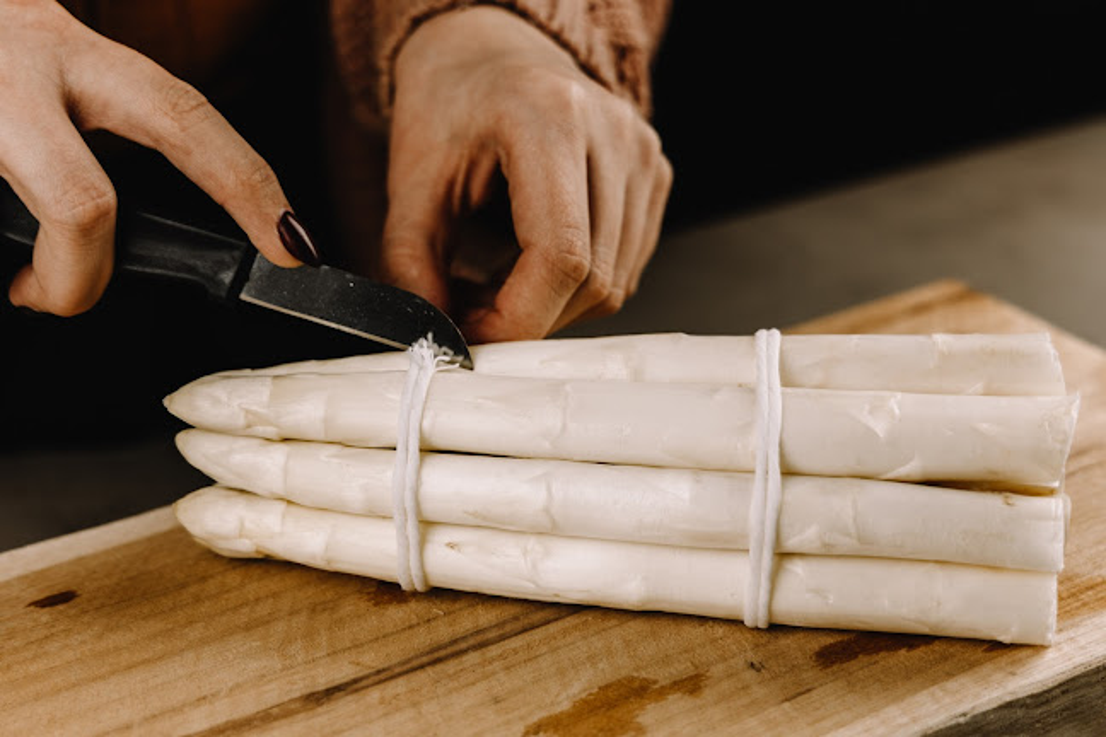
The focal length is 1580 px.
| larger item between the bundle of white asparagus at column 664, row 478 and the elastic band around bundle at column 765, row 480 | The bundle of white asparagus |
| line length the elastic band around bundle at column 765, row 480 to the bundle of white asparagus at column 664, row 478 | 25 mm |
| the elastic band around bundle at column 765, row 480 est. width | 6 mm |
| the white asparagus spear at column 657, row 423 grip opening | 18 mm |
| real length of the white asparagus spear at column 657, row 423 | 216 mm |
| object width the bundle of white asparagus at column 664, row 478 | 66 mm |
